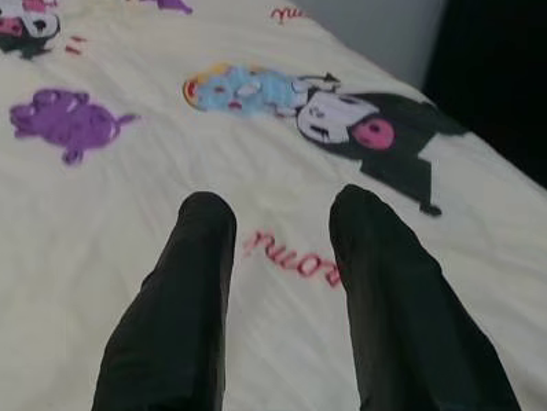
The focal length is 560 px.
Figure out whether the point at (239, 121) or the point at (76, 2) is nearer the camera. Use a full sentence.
Of the two, the point at (76, 2) and the point at (239, 121), the one nearest the camera is the point at (239, 121).
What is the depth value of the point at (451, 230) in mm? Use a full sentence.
In camera coordinates, the point at (451, 230) has a depth of 459 millimeters.
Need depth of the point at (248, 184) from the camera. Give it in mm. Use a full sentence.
The distance from the camera to the point at (248, 184) comes out to 474 millimeters.
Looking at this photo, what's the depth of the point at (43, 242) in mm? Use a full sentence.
The scene depth at the point at (43, 242) is 377 millimeters.
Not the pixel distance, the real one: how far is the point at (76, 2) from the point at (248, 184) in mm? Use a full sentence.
The point at (76, 2) and the point at (248, 184) are 462 millimeters apart.
